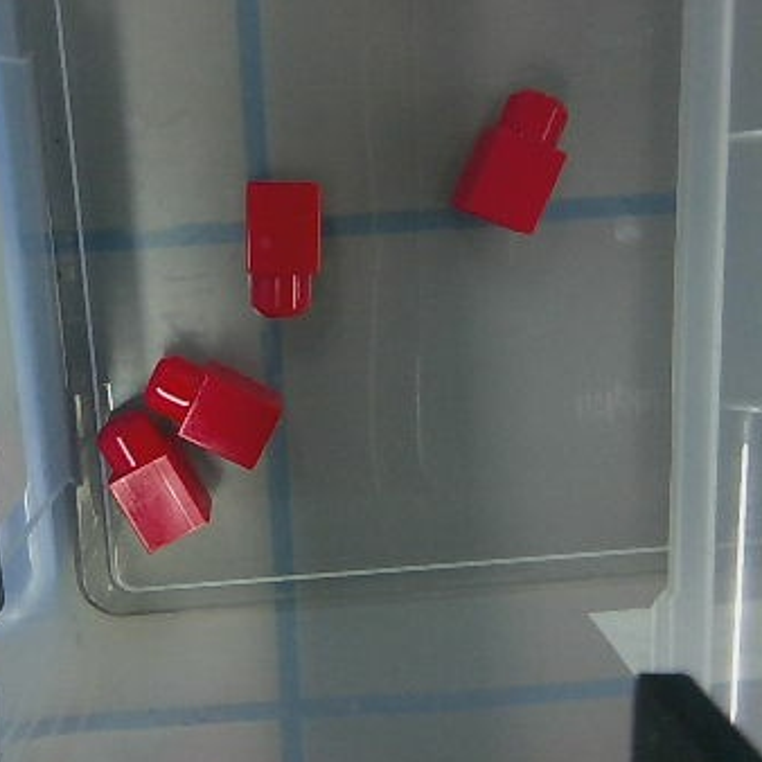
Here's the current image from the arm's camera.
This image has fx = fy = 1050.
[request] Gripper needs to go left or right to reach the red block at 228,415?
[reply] left
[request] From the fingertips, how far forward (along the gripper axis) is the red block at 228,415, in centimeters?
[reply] 28 centimeters
